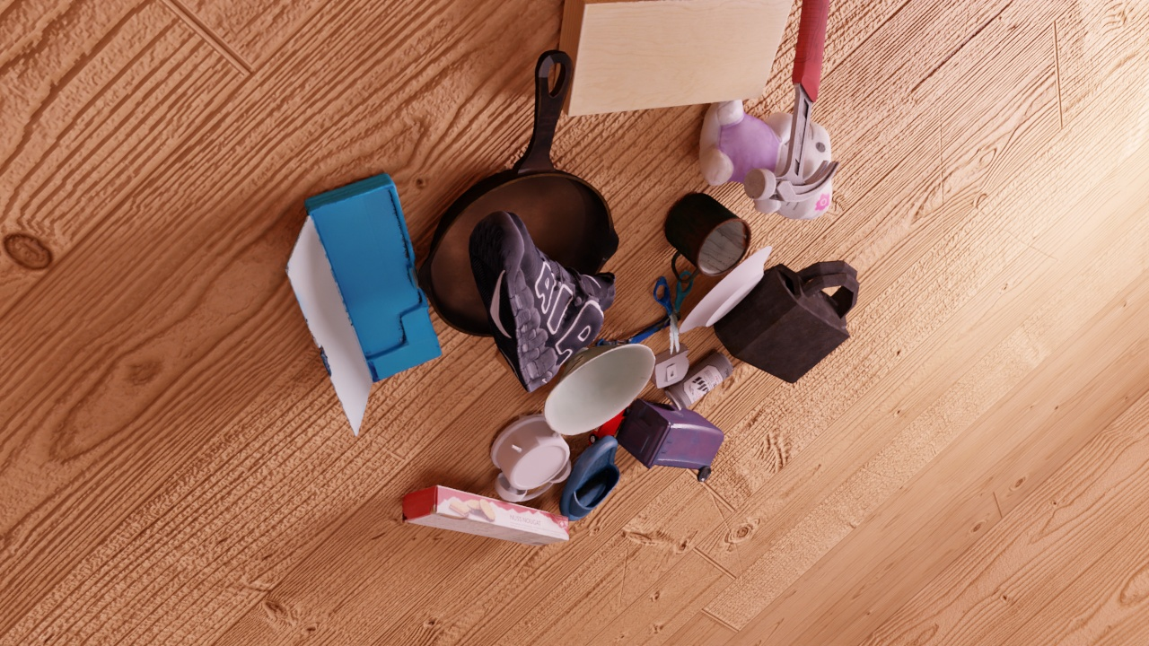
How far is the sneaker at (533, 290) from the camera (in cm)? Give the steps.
Edge pixels: (468, 246), (602, 327)
Real span across the line of sight ≈ 17.3 cm
Apparent span = sqrt((602 - 468)^2 + (327 - 246)^2) = 157 px
Focal length ≈ 820 px
Depth = focal length * real span / apparent span = 820 * 17.3 / 157 = 90.4 cm
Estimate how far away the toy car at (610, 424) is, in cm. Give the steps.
Edge pixels: (590, 442), (624, 418)
Real span across the line of sight ≈ 6.4 cm
Apparent span = sqrt((624 - 590)^2 + (442 - 418)^2) = 42 px
Depth = focal length * real span / apparent span = 820 * 6.4 / 42 = 125.0 cm
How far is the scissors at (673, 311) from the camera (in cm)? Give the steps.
Edge pixels: (686, 271), (670, 354)
Real span across the line of sight ≈ 12.0 cm
Apparent span = sqrt((686 - 670)^2 + (354 - 271)^2) = 85 px
Depth = focal length * real span / apparent span = 820 * 12.0 / 85 = 115.8 cm
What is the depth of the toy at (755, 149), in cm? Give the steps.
Edge pixels: (699, 159), (832, 159)
Real span across the line of sight ≈ 16.7 cm
Apparent span = 832 - 699 = 133 px
Depth = focal length * real span / apparent span = 820 * 16.7 / 133 = 103.0 cm
